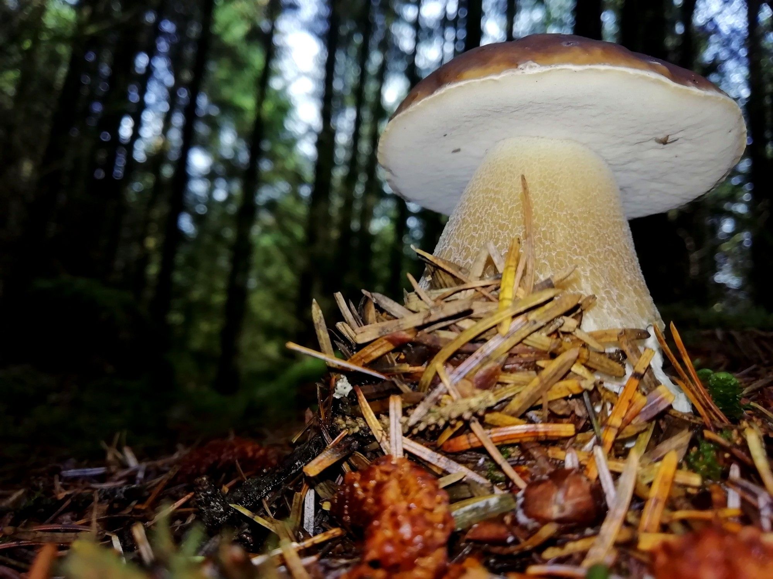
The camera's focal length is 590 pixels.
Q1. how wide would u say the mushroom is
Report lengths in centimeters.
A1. about 7.9 cm

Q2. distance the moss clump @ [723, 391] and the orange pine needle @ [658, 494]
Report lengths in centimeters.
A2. about 4.9 cm

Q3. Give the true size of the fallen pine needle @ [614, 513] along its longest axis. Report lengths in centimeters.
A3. about 1.9 cm

